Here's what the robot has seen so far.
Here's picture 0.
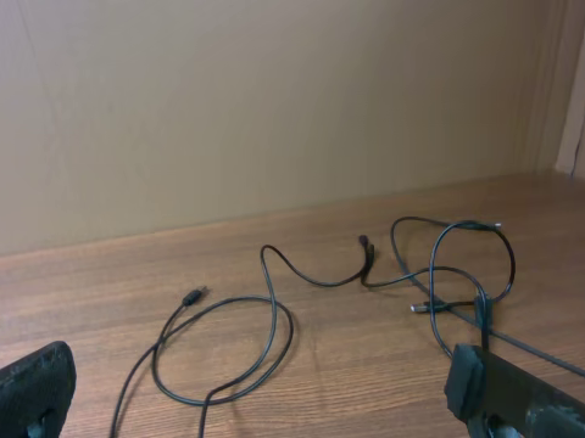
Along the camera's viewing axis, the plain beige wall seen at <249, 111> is 56.6 centimeters out.
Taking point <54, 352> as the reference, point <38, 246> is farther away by 51.8 centimeters.
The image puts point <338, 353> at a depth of 34.8 centimeters.
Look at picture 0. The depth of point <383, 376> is 32.2 centimeters.
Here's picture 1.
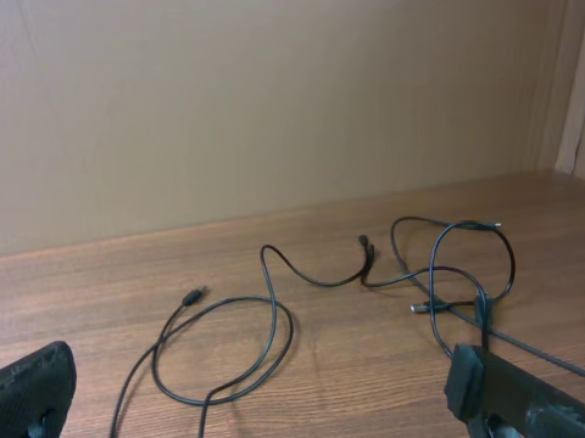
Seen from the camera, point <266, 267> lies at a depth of 48.2 centimeters.
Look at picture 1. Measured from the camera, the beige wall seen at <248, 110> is 56.5 centimeters away.
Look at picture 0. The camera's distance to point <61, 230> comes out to 59.6 centimeters.
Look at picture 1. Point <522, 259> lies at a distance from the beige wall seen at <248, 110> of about 39.3 centimeters.
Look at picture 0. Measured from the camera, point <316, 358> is 34.6 centimeters away.
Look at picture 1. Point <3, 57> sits 48.3 centimeters from the camera.
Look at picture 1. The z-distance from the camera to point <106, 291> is 47.2 centimeters.
